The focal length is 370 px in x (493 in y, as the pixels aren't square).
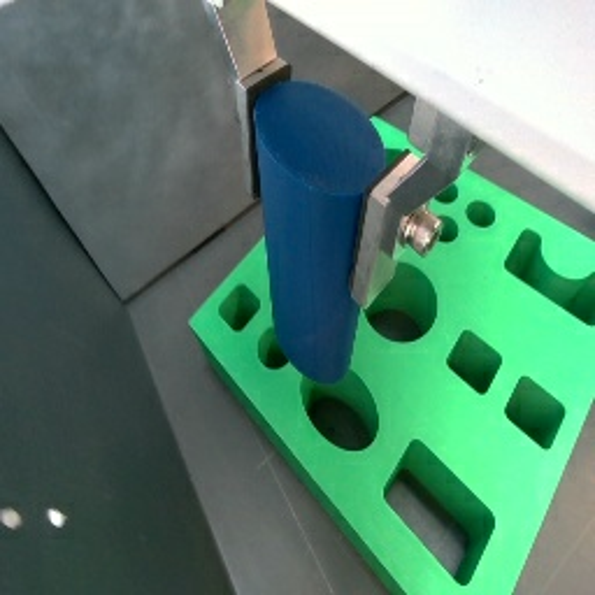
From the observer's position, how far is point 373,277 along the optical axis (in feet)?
0.42

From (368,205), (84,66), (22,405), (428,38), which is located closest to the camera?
(428,38)

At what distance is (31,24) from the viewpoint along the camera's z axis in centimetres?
30.4

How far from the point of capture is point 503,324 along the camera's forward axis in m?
0.24

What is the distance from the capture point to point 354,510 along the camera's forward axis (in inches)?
8.05

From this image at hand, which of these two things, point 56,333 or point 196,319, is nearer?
point 56,333

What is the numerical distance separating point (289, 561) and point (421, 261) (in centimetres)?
18.4

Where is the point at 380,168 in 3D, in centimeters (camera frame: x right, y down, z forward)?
(3.0, -3.3, 12.1)

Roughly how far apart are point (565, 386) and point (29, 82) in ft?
1.43

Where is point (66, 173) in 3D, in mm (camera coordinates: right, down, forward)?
(-200, -85, 322)

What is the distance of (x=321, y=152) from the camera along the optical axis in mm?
124

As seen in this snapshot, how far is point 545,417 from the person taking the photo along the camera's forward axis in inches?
9.02

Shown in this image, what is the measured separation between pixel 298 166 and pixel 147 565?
6.83 inches

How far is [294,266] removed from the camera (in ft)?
0.46

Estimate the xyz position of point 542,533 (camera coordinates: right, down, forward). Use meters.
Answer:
(0.161, 0.112, 0.230)

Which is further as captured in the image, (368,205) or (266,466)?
(266,466)

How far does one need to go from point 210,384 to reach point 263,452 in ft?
0.21

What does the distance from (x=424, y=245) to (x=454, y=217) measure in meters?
0.20

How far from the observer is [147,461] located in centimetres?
24.1

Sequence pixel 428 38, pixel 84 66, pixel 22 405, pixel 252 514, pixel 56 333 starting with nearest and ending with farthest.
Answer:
pixel 428 38 < pixel 22 405 < pixel 56 333 < pixel 252 514 < pixel 84 66

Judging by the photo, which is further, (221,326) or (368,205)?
(221,326)

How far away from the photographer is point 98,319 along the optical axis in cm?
29.1

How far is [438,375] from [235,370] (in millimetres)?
133
